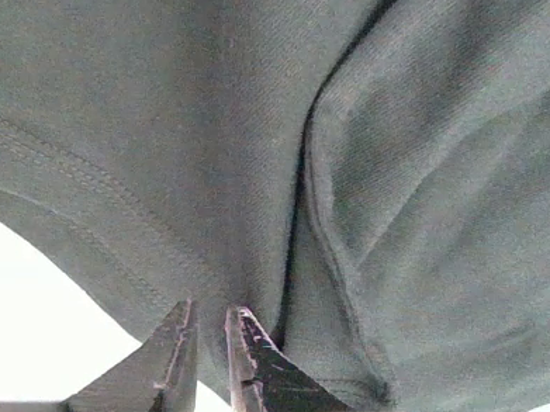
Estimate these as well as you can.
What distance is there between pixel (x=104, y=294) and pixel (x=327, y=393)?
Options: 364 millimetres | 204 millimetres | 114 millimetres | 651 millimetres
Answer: 114 millimetres
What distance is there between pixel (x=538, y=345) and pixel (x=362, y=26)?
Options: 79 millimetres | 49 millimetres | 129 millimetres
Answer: 129 millimetres
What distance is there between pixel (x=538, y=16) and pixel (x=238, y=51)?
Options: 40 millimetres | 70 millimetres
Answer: 70 millimetres
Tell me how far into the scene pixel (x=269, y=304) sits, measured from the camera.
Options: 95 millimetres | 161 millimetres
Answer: 161 millimetres
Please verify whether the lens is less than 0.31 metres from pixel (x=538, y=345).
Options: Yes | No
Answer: Yes
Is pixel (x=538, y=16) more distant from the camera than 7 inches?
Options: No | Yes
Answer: No
